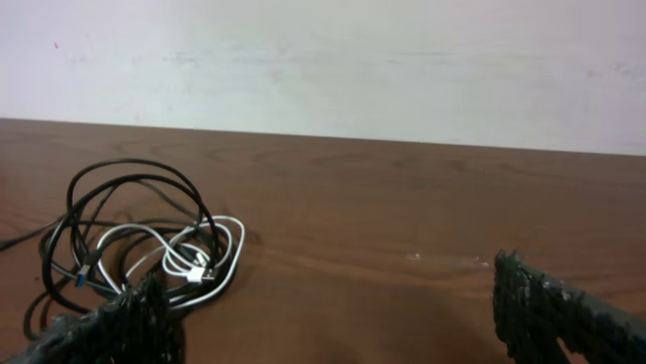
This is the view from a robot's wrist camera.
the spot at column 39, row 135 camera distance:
0.680 m.
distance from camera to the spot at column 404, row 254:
0.354 m.
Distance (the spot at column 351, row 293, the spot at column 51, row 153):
0.624 m.
